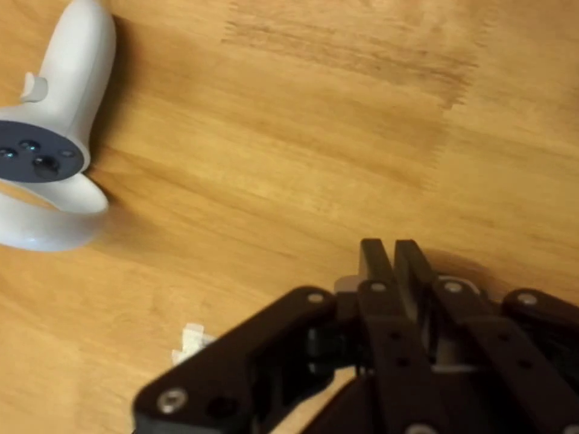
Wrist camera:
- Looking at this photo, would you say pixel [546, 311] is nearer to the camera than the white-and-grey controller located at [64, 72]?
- yes
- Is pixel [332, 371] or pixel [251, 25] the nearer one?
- Pixel [332, 371] is nearer.
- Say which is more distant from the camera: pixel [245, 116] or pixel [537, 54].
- Pixel [245, 116] is the more distant one.
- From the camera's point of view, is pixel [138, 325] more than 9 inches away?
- yes
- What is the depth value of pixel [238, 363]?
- Pixel [238, 363] sits about 3.7 inches away.
